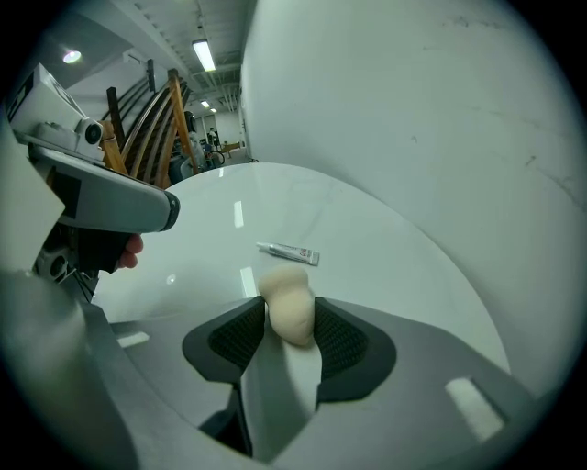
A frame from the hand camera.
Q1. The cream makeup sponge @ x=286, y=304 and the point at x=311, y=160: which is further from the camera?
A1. The point at x=311, y=160.

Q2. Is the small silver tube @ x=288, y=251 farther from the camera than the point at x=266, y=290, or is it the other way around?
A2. The small silver tube @ x=288, y=251.

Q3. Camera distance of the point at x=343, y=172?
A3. Around 327mm.

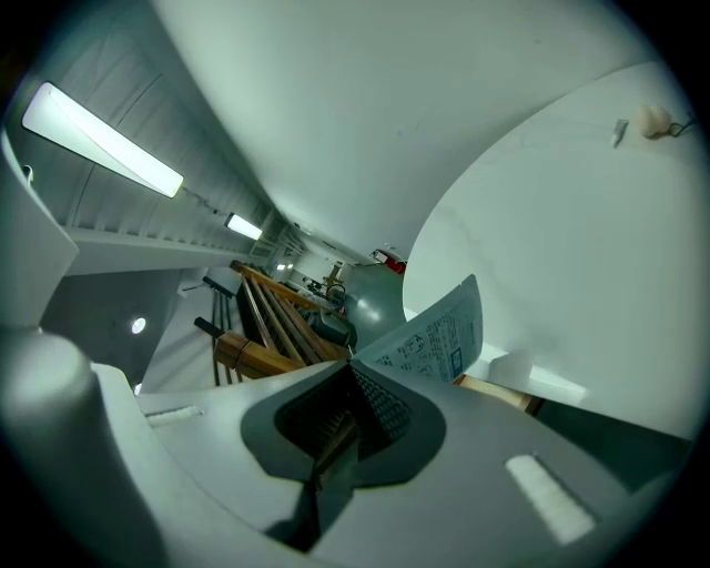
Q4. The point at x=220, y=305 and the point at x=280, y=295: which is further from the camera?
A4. The point at x=220, y=305.

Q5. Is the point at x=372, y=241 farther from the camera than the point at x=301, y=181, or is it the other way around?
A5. The point at x=372, y=241.

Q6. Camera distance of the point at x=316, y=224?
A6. Around 2495mm.

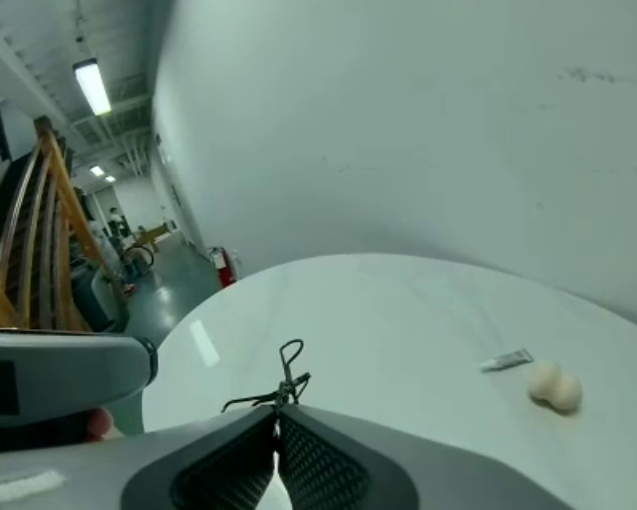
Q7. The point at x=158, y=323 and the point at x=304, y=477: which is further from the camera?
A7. The point at x=158, y=323.

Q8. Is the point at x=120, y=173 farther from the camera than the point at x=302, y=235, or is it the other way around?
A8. The point at x=120, y=173.

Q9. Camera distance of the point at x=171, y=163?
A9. Around 2498mm.

